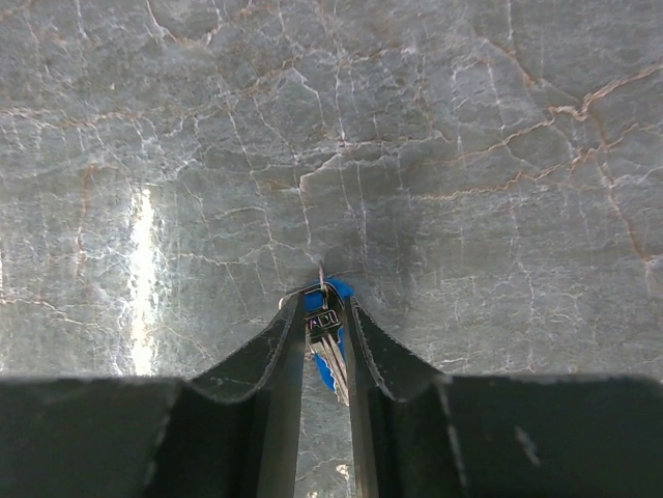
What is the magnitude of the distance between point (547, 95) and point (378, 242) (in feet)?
0.263

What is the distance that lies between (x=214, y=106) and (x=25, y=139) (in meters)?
0.069

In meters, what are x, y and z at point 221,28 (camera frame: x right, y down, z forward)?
(-0.037, -0.076, 0.137)

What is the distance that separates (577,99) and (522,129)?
0.022 meters

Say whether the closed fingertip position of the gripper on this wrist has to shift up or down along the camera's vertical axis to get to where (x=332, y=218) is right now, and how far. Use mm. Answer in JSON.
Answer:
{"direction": "up", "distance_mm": 32}

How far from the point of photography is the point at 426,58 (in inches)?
5.55

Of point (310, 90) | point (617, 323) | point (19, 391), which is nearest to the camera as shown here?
point (19, 391)

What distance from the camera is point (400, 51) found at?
5.52 inches

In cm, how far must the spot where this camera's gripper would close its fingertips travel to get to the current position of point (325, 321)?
0.9

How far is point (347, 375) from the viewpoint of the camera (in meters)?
0.156

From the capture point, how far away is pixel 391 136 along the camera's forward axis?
146 millimetres

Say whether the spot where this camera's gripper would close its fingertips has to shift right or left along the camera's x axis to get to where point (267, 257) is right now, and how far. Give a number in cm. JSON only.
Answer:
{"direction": "left", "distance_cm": 2.1}

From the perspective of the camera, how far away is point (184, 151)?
14.5 cm

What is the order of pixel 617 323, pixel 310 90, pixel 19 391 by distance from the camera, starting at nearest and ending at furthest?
pixel 19 391 < pixel 310 90 < pixel 617 323

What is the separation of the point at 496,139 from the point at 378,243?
0.187 feet

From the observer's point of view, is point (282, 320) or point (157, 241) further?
point (157, 241)

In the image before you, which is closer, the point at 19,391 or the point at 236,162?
the point at 19,391

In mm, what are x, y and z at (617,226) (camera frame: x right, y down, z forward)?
(111, -9, 155)

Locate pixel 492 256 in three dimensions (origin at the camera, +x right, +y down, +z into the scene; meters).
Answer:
(0.063, 0.003, 0.156)

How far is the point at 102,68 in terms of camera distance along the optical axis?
0.455 feet

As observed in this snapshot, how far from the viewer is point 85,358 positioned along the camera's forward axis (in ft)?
0.523

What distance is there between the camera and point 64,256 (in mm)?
151

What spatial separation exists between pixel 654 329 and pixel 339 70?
0.531ft

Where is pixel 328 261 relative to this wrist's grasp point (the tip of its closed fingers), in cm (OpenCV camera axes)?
(0.2, -1.6, 0.5)

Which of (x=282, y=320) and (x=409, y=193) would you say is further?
(x=409, y=193)

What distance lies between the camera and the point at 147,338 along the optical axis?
15.8 centimetres
